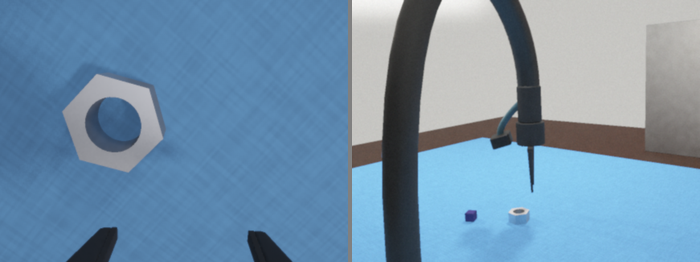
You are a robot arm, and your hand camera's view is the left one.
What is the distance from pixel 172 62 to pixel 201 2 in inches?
1.16

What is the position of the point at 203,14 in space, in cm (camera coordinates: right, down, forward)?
(1.4, -5.3, 14.3)

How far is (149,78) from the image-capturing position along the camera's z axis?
0.493 feet

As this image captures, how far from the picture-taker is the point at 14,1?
0.14 metres

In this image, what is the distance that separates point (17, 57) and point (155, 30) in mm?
67

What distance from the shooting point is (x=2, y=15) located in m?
0.15

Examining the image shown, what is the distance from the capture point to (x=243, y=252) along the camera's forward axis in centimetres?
16.9

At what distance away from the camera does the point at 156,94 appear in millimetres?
152

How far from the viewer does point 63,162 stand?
0.16 m

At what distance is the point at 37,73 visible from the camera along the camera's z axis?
0.15 m

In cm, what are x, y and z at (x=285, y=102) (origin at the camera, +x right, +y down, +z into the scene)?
(5.5, -1.4, 15.0)

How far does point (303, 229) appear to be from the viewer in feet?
0.54

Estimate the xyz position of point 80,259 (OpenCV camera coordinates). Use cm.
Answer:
(-2.6, 3.6, 8.5)

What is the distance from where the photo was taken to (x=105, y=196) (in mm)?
164

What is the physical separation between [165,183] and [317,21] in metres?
0.11
